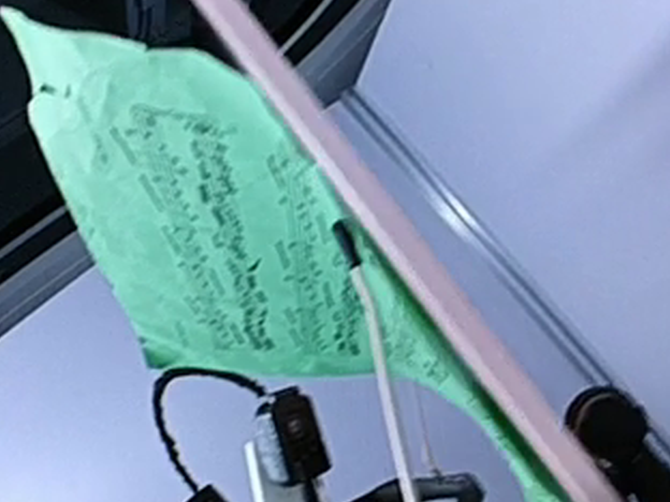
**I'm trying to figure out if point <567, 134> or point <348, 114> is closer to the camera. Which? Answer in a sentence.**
Point <567, 134> is closer.

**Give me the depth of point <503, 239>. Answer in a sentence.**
The depth is 105.0 centimeters.

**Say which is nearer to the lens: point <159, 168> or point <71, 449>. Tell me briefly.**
Point <159, 168>, by the look of it.

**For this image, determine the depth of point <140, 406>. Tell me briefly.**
90.6 centimeters from the camera.

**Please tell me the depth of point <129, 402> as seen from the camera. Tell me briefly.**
Looks like 90.5 centimeters.

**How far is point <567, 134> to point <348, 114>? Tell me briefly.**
39.8 centimeters

